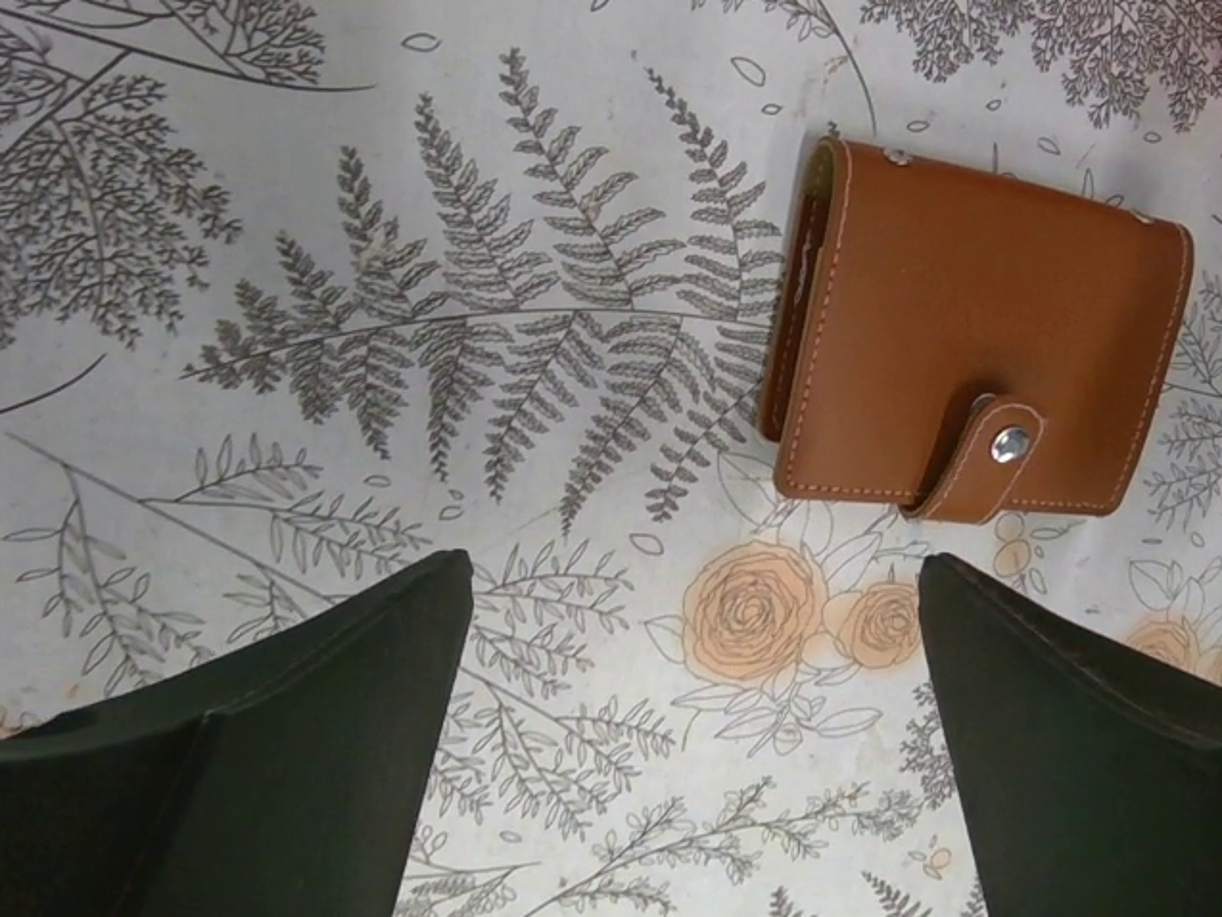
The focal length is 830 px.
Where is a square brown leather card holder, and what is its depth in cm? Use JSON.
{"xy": [983, 304], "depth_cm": 19.3}
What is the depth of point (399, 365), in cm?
17.1
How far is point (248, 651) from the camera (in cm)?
9.6
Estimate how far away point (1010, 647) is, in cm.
10.7
